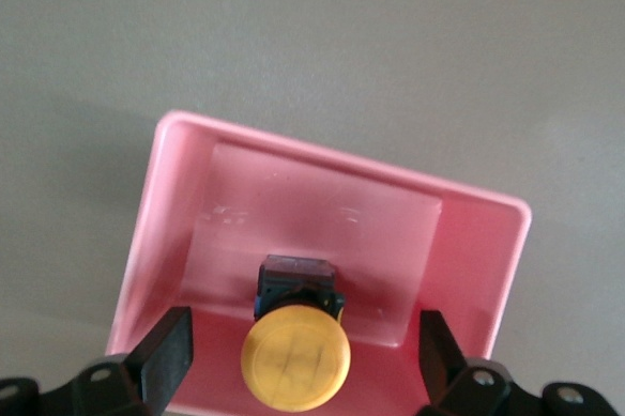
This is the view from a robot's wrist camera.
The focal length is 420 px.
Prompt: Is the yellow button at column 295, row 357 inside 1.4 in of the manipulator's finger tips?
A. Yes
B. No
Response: A

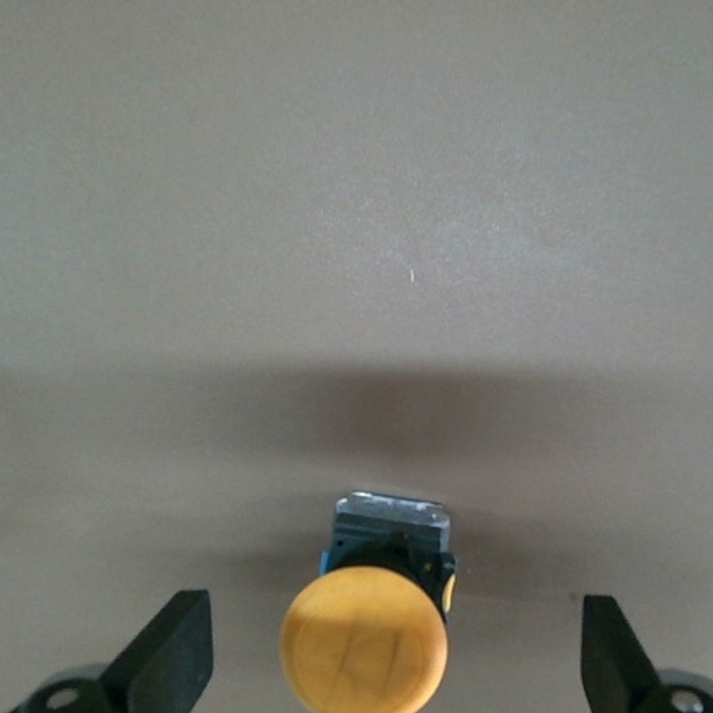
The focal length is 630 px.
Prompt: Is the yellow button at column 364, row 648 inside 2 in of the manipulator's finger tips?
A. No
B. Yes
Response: B

